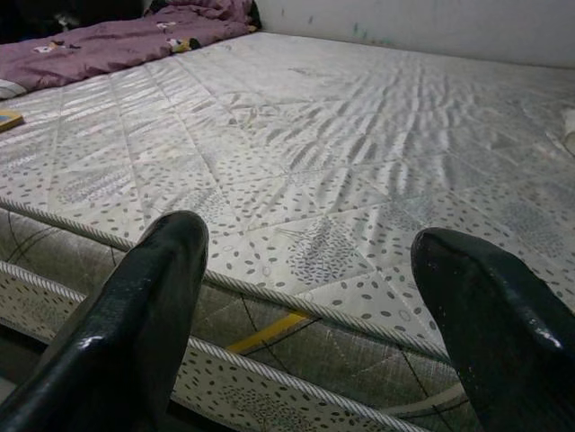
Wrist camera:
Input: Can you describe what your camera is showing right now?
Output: My two dark gripper fingers are in front of a pale, spotted mattress, with a purple patterned blanket bunched up at the far left and a light-coloured wall behind.
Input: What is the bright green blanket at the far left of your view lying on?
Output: It's purple, not green, and it's on the mattress.
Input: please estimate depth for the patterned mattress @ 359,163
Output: 543 mm
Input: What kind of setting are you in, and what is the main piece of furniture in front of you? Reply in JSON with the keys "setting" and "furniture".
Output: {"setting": "bedroom", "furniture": "bed with a bare mattress"}
